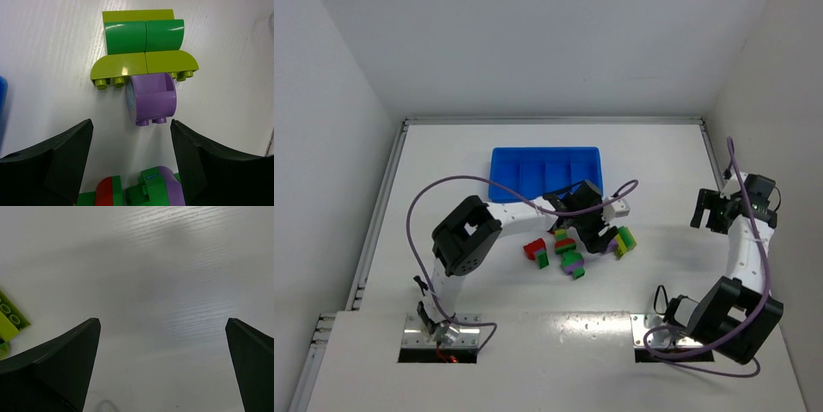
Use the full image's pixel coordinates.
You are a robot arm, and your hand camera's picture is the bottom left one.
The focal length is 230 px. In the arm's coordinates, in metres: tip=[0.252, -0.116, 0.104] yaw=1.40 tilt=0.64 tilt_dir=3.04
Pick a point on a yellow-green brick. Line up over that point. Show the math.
Yellow-green brick: pixel (1, 312)
Going straight down, the gripper lands at: (168, 284)
Gap right in the picture: about -0.186 m
Gap up in the picture: about -0.026 m
Picture right, in the arm's axes = (cos(yaw), sin(yaw)) = (cos(1.40), sin(1.40)) = (0.170, 0.985)
Picture up, in the arm's axes = (-sin(yaw), cos(yaw)) = (-0.985, 0.170)
Move = gap right * picture right + gap up * picture up = -0.186 * (0.170, 0.985) + (-0.026) * (-0.985, 0.170) = (-0.006, -0.188) m
Target = tip + move = (0.252, -0.116) + (-0.006, -0.188) = (0.246, -0.304) m
Length of the move = sqrt((-0.006)^2 + (-0.188)^2) = 0.188 m
Lined up before moving (within 0.02 m)? 0.188 >= 0.02, so no
